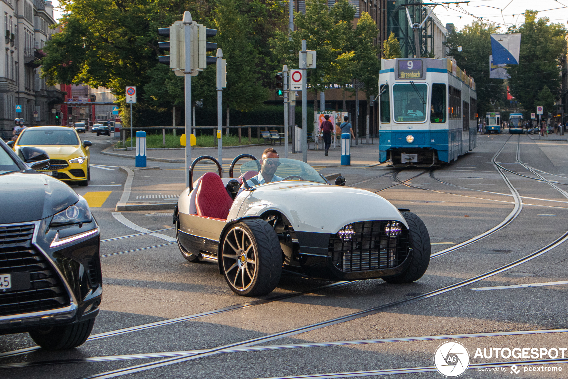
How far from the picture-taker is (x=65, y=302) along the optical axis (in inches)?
142

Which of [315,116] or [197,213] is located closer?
[197,213]

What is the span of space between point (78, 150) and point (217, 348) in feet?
45.1

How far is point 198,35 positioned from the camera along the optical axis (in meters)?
12.5

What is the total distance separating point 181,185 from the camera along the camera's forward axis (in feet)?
53.6

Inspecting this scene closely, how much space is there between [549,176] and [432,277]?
14868mm

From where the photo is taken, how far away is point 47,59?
133ft

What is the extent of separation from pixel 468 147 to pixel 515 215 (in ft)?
65.0

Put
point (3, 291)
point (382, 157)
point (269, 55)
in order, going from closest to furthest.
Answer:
point (3, 291), point (382, 157), point (269, 55)

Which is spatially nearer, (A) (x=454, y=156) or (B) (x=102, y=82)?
(A) (x=454, y=156)

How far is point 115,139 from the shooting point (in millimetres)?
52531

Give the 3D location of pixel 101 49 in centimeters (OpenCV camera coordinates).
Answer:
(-1130, -863, 4066)

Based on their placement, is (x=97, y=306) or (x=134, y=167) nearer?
(x=97, y=306)

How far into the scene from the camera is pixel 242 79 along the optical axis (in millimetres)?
39562

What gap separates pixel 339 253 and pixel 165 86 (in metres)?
35.8

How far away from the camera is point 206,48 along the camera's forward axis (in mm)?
12883

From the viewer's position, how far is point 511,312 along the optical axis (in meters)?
5.02

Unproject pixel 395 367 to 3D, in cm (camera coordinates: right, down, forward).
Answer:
(64, 103, 381)

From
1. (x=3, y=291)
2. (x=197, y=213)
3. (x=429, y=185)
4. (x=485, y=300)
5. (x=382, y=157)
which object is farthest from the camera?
(x=382, y=157)

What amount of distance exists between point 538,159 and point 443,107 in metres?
9.08

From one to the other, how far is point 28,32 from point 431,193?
71.8m

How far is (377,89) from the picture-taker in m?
53.5

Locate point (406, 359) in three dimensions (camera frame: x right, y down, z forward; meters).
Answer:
(0.74, 1.02, 3.96)
